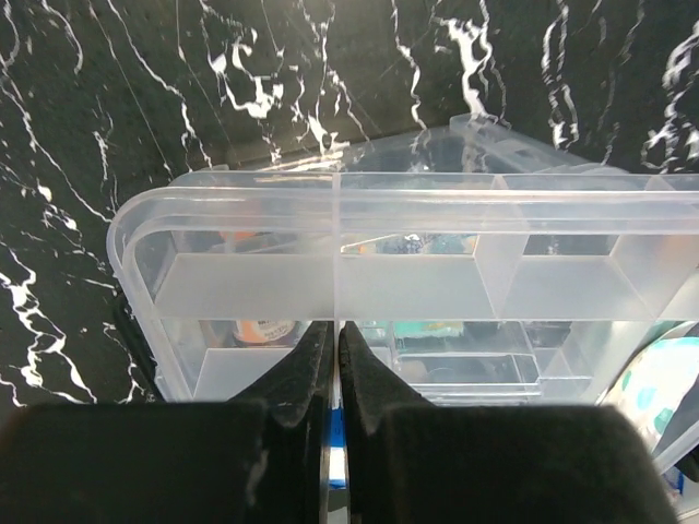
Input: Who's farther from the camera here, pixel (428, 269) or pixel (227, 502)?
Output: pixel (428, 269)
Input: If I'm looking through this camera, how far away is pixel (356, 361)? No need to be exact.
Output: 96 mm
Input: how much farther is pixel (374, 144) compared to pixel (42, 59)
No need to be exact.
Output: 58 mm
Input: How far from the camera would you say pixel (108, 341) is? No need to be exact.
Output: 306 mm
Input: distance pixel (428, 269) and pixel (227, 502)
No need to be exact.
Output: 121 mm
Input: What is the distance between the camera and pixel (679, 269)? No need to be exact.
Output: 135 mm
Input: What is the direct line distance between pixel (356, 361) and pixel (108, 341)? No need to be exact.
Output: 273 mm
